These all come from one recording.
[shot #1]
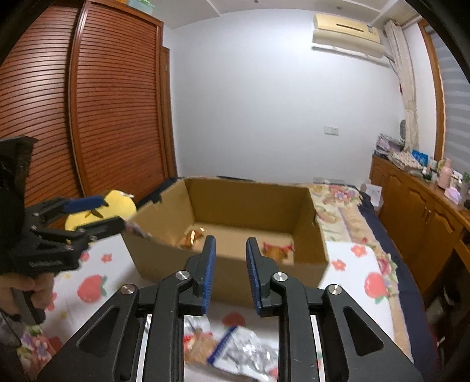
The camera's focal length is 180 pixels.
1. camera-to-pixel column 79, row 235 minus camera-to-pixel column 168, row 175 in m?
Approx. -1.24 metres
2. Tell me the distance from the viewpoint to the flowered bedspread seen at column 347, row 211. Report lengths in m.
Approx. 0.97 metres
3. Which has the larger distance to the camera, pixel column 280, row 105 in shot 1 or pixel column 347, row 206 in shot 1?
Pixel column 280, row 105 in shot 1
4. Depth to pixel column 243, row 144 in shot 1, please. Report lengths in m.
Approx. 2.07 metres
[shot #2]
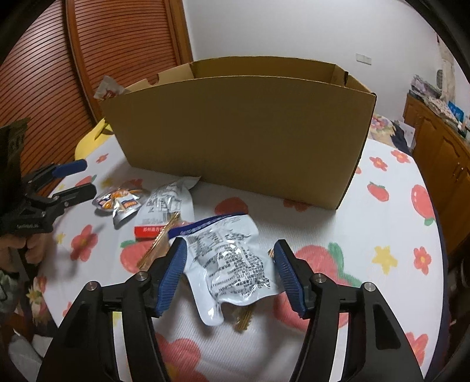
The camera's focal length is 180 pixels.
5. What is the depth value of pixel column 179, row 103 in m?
Approx. 0.14 metres
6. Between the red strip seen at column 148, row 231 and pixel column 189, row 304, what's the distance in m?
Approx. 0.08 metres
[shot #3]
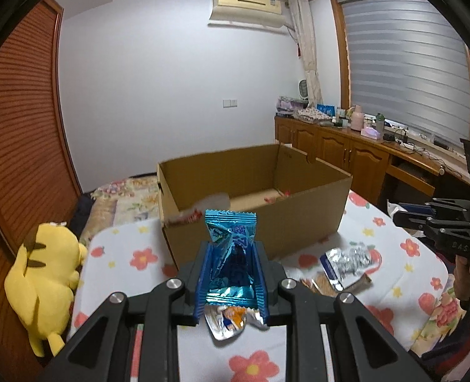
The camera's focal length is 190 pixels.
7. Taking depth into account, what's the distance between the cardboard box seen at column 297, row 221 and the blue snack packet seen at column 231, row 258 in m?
Approx. 0.18 metres
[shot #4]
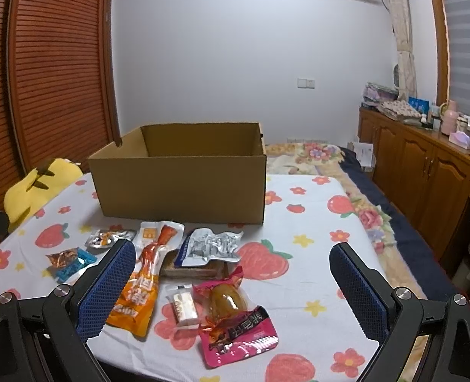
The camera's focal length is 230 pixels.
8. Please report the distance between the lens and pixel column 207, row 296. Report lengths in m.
Approx. 0.24 metres
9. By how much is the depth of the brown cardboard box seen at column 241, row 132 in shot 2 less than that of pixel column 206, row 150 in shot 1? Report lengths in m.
2.08 metres
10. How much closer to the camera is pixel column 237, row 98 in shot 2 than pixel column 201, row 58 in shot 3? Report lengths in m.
1.55 metres
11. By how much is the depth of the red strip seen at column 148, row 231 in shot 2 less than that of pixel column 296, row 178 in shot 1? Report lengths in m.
1.90 metres
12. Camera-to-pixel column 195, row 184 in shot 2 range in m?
Approx. 0.20 metres
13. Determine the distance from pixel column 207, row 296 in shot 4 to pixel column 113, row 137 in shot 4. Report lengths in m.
Approx. 1.39 metres
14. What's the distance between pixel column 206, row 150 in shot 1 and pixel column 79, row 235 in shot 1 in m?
Approx. 2.20 metres
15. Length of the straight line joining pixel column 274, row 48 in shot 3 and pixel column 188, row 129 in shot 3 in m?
Approx. 1.48 metres
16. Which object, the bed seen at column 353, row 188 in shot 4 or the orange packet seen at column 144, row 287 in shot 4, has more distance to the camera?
The bed
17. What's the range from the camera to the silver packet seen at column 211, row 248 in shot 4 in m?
Approx. 0.29 metres
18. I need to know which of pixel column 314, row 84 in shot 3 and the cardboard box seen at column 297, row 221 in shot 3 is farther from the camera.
Pixel column 314, row 84 in shot 3
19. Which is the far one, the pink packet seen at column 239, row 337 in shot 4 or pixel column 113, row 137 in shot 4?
Pixel column 113, row 137 in shot 4
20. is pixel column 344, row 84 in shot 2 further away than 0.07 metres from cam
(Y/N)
Y
